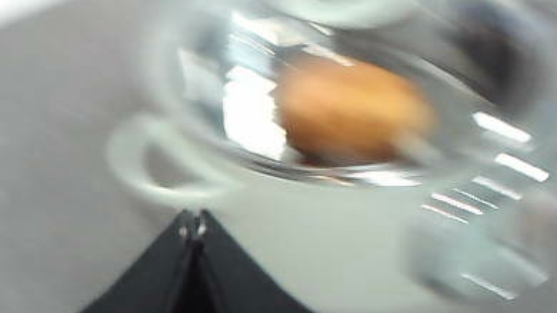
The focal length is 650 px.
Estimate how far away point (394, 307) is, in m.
0.354
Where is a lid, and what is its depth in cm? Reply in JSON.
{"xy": [444, 29], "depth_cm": 44.4}
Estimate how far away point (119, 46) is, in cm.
67.2
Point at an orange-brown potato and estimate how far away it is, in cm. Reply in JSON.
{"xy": [352, 107], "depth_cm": 39.2}
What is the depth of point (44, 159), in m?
0.560
